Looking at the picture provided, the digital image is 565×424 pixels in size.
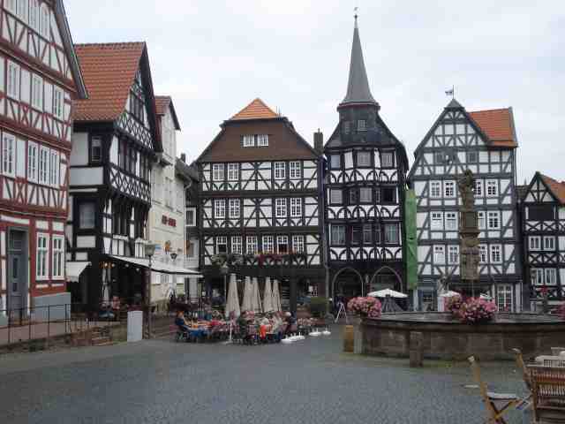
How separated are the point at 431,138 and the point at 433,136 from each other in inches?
6.6

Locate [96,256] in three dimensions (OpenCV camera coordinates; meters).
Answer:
(-7.53, 1.81, 31.77)

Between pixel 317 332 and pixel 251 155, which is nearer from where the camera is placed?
pixel 317 332

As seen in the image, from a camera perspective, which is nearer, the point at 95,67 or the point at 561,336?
the point at 561,336

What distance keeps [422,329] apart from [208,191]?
118 ft

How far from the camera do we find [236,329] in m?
27.7

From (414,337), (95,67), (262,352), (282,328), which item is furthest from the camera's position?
(95,67)

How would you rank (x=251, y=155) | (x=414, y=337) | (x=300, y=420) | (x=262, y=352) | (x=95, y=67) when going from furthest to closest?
(x=251, y=155), (x=95, y=67), (x=262, y=352), (x=414, y=337), (x=300, y=420)

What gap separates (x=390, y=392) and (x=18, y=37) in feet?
59.5

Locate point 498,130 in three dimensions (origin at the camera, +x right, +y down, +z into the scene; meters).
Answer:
(14.97, -5.66, 54.34)

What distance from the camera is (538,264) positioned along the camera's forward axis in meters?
54.8

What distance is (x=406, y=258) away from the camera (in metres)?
53.1

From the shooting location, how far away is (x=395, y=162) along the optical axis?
53.7 metres

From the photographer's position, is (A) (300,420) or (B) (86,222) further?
(B) (86,222)

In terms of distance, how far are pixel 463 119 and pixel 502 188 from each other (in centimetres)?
541

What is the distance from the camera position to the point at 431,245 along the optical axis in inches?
2112

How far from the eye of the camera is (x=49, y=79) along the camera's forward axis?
27.5m

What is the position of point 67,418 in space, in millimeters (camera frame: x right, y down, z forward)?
(-2912, 2793, 10617)

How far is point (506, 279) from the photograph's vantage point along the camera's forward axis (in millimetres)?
52562

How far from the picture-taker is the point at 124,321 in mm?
28656

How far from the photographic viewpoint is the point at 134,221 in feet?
119

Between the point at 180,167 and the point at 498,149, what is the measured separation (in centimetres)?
2149

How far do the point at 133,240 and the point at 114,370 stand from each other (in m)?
19.8
